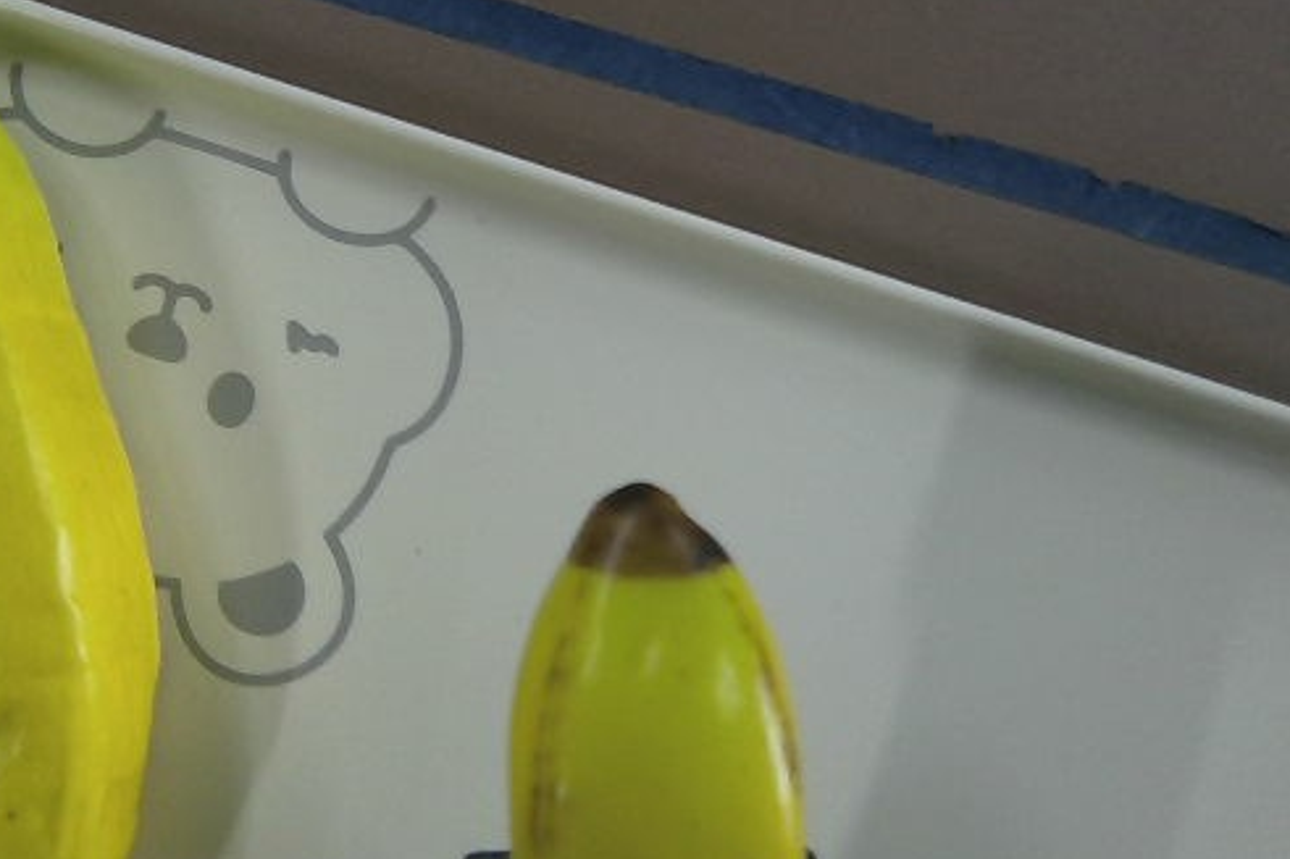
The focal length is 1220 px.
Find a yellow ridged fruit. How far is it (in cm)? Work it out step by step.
Location: (655, 747)
Edges: (518, 688), (786, 688)
Span in pixels = 786 - 518 = 268 px
Real span ~ 2.9 cm
Distance from the camera = focal length * real span / span in pixels = 1220 * 2.9 / 268 = 13.2 cm
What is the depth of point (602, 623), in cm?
13.0
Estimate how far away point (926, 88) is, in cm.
23.2
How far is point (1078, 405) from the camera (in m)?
0.23
